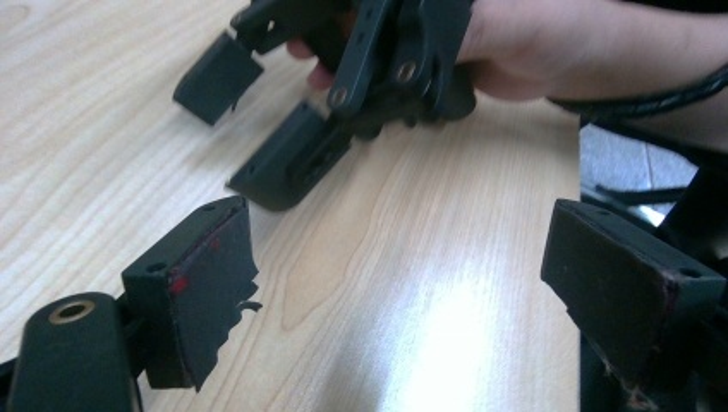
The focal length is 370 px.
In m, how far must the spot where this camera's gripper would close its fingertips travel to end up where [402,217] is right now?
0.081

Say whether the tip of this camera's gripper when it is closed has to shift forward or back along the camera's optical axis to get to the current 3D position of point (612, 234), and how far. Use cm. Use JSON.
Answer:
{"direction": "back", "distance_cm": 3.8}

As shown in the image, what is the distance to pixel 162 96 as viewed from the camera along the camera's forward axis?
0.662ft

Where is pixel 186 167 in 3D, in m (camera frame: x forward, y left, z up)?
(0.180, 0.086, 0.019)

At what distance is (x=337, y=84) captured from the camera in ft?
0.393

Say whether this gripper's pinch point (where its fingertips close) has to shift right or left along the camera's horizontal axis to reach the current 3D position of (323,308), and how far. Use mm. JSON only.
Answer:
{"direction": "left", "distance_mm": 27}

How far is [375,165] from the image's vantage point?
21.1 cm

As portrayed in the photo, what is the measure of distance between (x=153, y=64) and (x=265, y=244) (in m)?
0.135

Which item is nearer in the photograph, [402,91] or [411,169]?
[402,91]

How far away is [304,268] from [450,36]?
10.9 cm

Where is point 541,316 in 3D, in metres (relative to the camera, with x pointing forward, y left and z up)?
(0.179, -0.086, -0.053)

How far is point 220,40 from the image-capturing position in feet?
0.554

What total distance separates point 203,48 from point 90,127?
0.088 metres

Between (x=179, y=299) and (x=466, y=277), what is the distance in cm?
14.4

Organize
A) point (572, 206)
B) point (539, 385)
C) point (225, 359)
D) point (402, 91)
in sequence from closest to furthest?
point (572, 206) → point (402, 91) → point (225, 359) → point (539, 385)

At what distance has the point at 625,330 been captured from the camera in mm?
70

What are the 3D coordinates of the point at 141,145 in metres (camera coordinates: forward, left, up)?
(0.181, 0.108, 0.030)

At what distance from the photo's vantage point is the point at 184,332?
0.067 meters

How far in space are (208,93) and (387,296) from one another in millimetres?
127

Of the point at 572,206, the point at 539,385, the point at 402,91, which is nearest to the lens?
the point at 572,206

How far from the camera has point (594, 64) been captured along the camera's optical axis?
0.187 metres

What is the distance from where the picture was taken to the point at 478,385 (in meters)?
0.153

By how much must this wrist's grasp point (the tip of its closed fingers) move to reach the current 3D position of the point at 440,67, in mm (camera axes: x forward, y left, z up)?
(8, -15, 53)

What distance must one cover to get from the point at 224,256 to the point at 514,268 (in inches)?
6.17

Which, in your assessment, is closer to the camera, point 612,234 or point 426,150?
point 612,234

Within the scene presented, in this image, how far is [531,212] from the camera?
220 mm

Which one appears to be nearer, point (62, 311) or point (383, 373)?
point (62, 311)
